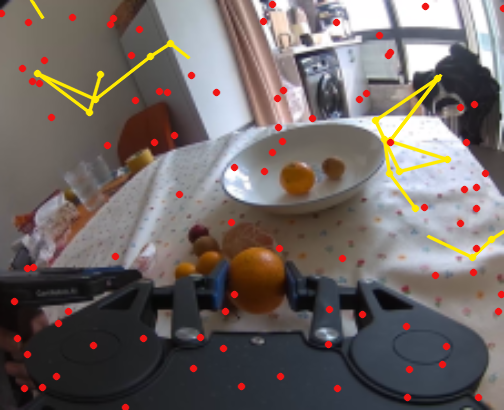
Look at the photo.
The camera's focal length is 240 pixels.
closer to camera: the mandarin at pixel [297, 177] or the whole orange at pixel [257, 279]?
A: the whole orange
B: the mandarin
A: the whole orange
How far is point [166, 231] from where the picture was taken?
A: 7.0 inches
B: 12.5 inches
B: 12.5 inches
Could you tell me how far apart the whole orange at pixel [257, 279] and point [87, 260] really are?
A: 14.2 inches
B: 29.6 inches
A: 14.2 inches
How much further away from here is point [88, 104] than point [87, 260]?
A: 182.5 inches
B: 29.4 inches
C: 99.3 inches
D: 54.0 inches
B: 29.4 inches
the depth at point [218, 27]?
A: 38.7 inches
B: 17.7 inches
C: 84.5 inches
A: 38.7 inches
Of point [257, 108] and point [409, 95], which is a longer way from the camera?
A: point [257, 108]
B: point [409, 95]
B: point [409, 95]
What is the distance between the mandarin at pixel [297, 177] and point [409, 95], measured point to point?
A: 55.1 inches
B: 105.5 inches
B: 105.5 inches
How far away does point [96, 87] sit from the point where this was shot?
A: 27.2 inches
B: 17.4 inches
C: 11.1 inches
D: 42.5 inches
D: 42.5 inches
